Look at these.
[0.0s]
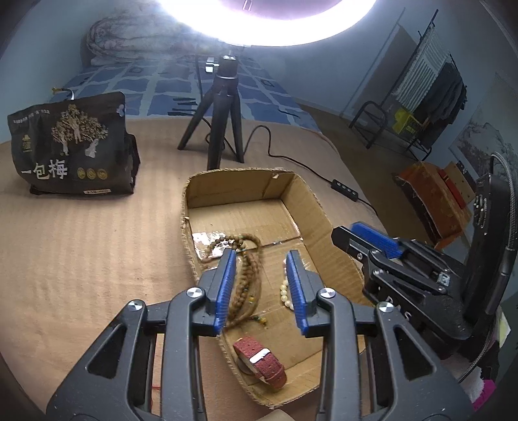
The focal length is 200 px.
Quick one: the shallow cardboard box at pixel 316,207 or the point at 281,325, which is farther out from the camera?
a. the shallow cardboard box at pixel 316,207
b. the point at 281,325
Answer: a
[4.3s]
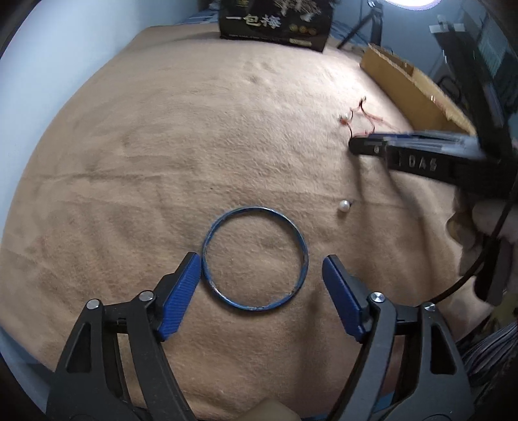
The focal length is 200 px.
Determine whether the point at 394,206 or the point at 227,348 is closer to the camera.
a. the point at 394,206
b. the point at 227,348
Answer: b
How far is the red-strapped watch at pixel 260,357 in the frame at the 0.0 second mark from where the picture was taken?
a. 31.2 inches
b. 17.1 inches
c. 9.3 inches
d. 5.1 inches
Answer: d
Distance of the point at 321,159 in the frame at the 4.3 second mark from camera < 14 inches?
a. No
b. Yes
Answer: b
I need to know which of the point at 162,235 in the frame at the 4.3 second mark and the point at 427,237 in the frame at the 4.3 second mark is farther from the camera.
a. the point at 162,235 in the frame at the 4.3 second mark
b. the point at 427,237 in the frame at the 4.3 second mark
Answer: b
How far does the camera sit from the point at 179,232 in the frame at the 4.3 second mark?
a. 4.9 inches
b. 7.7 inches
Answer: a
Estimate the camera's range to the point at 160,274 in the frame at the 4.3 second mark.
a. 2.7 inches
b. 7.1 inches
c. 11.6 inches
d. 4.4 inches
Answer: d
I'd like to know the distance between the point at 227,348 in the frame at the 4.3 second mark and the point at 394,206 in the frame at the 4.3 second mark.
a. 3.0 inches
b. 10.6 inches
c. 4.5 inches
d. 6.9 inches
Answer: d
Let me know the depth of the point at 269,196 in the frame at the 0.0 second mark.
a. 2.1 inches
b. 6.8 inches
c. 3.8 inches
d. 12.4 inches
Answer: d
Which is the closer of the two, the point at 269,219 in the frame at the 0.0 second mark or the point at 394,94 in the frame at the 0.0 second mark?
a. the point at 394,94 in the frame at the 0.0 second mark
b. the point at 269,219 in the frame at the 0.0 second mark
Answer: b
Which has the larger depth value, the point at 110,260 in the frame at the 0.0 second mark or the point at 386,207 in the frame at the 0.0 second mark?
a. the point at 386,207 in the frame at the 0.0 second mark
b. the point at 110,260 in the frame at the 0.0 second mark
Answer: a
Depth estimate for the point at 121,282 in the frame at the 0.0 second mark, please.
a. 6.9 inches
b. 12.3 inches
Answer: a
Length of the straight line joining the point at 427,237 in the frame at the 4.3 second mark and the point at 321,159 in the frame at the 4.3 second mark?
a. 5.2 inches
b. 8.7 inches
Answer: a
